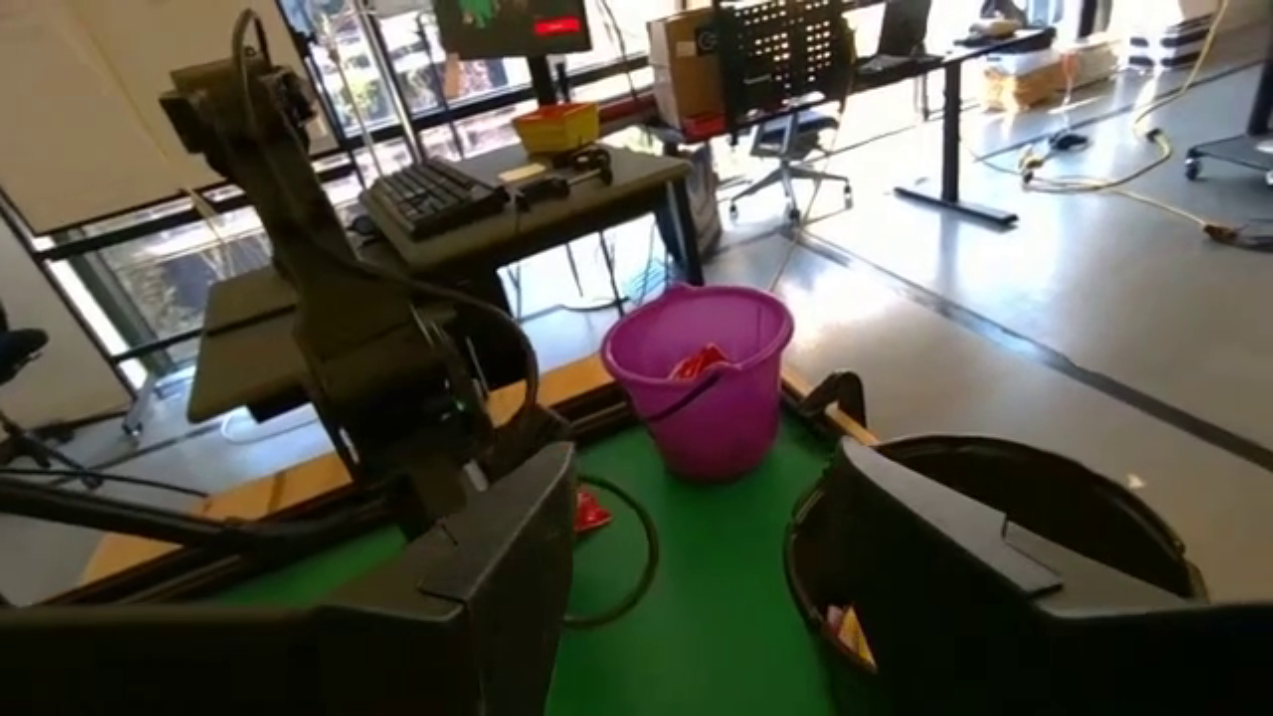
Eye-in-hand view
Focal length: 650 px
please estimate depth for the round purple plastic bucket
52.1 cm
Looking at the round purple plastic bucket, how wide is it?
14.4 cm
